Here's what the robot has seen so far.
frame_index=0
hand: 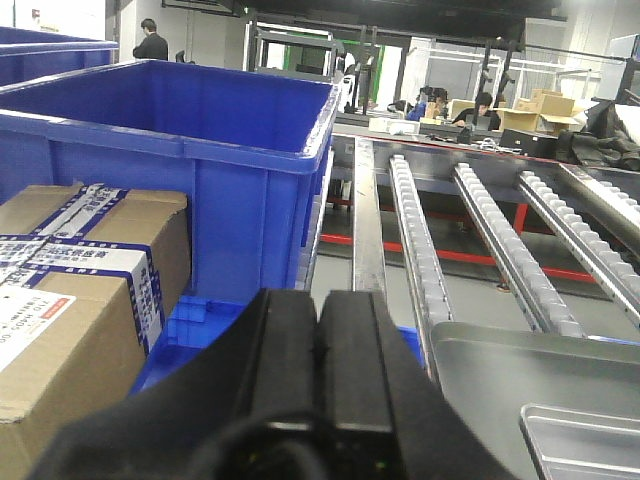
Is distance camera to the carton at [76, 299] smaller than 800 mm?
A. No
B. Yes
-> B
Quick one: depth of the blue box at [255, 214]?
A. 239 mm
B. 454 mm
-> B
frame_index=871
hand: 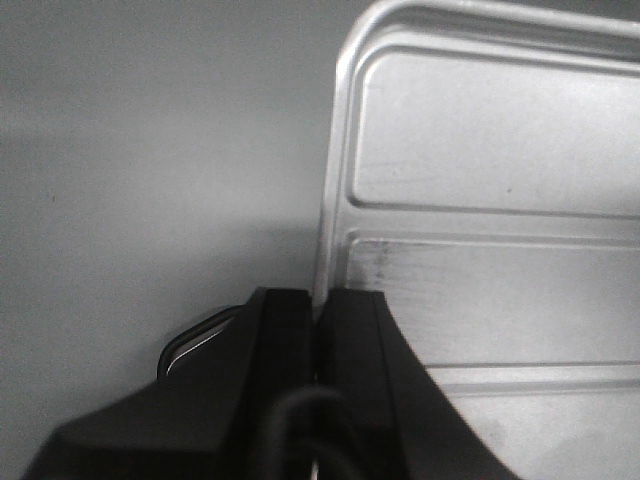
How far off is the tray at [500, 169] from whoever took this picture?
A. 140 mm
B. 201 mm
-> A
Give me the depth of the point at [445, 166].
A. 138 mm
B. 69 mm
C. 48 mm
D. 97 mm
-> A
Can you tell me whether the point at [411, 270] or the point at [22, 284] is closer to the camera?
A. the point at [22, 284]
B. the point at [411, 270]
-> B
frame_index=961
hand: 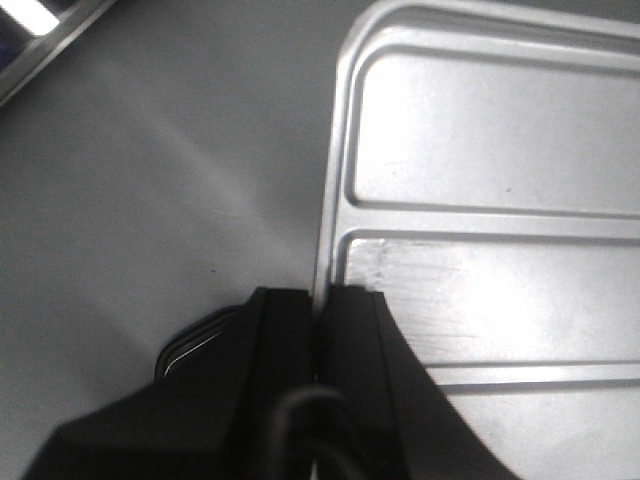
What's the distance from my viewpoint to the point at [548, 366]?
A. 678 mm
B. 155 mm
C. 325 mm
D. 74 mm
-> B
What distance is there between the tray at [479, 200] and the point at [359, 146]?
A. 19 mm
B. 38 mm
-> B
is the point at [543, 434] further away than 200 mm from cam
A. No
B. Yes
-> A
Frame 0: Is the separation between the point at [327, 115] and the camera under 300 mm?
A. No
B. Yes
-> A
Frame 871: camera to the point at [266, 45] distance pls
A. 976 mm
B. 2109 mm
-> A
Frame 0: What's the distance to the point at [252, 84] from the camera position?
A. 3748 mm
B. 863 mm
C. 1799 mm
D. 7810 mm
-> B
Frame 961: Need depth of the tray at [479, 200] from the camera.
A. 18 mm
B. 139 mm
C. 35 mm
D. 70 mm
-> B
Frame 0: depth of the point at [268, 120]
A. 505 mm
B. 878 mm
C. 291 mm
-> B
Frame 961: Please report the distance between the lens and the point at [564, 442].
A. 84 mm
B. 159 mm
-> B
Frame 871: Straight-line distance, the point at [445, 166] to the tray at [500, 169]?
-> 16 mm
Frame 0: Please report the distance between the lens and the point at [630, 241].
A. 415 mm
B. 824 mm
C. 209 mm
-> B
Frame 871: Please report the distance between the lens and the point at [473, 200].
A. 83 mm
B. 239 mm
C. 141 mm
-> C
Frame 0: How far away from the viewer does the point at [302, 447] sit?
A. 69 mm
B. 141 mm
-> A
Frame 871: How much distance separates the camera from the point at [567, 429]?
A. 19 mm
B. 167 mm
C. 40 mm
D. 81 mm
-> B
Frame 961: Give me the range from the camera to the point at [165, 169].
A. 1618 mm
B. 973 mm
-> B
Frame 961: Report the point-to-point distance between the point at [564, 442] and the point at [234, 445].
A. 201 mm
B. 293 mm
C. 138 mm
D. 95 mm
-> C
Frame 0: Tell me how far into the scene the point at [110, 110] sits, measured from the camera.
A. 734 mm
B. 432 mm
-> A
